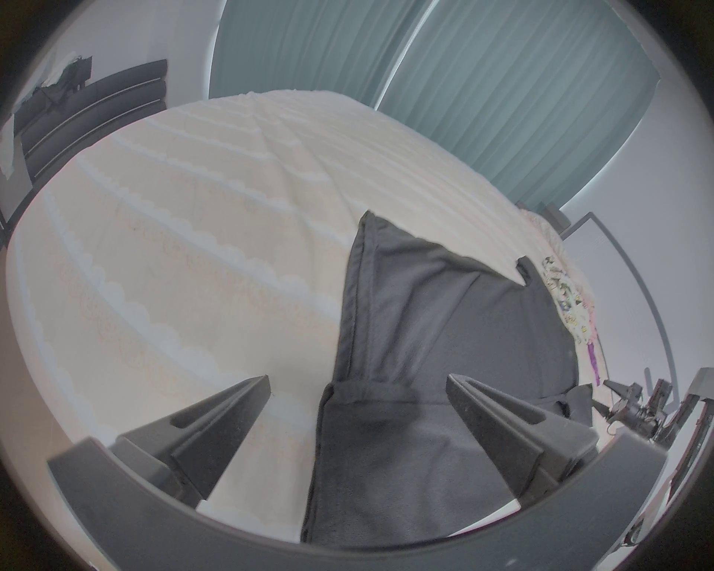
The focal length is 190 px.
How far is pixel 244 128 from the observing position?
0.249 m

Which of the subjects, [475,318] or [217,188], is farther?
[475,318]

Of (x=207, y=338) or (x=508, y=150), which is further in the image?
(x=508, y=150)

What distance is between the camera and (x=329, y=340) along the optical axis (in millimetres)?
134

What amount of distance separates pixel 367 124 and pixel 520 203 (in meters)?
1.626

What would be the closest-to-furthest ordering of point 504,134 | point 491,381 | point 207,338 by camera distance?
point 207,338, point 491,381, point 504,134

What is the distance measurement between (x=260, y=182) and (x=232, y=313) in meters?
0.156

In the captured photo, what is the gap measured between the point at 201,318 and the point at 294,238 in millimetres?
100

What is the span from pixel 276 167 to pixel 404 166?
0.304 metres

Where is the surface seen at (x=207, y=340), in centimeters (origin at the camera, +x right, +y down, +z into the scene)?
(-9.2, 3.5, 10.0)

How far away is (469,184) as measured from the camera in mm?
635

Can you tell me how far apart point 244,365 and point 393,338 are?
4.15 inches

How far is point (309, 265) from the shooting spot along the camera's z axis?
6.26 inches

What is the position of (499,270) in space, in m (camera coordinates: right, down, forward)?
(0.274, -0.028, 0.317)

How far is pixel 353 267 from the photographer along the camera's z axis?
0.170 meters

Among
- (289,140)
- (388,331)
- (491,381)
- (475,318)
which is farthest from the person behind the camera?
(289,140)

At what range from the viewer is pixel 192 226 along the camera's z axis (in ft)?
0.432

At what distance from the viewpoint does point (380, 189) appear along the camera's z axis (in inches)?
11.12

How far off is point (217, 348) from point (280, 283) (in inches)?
2.48

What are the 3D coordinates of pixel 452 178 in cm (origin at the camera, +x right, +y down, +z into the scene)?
(31.1, -34.5, 53.7)

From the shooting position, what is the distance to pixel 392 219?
0.246 m

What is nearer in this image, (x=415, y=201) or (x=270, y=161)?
(x=270, y=161)

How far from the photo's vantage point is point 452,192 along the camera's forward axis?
0.436 m
